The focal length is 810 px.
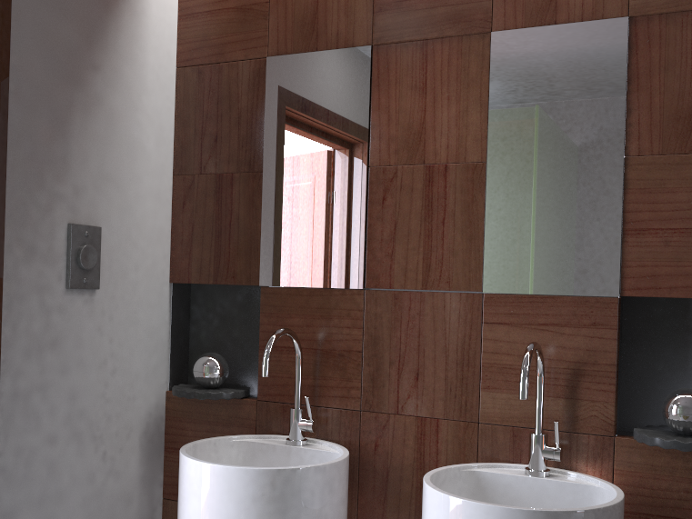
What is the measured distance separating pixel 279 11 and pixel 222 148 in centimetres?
41

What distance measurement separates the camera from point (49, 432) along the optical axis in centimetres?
195

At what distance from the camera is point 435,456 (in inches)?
78.7

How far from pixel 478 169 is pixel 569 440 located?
681 millimetres

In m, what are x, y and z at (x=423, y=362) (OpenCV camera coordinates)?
(0.19, 0.26, 2.03)

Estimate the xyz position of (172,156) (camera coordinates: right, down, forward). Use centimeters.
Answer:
(-51, -30, 238)

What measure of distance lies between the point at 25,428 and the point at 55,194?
57cm

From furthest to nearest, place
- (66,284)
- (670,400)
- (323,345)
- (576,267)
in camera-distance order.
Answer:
(323,345)
(66,284)
(576,267)
(670,400)

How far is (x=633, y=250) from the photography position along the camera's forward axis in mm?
1827

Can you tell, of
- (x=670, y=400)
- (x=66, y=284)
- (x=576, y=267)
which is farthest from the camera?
(x=66, y=284)

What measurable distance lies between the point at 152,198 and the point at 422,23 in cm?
89

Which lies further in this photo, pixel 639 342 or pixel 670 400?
pixel 639 342

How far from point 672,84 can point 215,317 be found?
1.40 m

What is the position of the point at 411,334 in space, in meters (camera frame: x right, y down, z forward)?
(0.17, 0.19, 2.04)

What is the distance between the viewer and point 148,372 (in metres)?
2.29

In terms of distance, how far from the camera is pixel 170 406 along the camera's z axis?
2.35 metres

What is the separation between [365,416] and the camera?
2.08 meters

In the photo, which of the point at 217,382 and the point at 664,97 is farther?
the point at 217,382

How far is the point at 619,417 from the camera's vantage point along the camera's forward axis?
1.93 meters

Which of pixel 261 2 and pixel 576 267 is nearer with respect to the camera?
pixel 576 267

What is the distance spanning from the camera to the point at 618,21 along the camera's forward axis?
1862 millimetres

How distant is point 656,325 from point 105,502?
148cm

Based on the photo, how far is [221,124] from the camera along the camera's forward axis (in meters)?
2.32
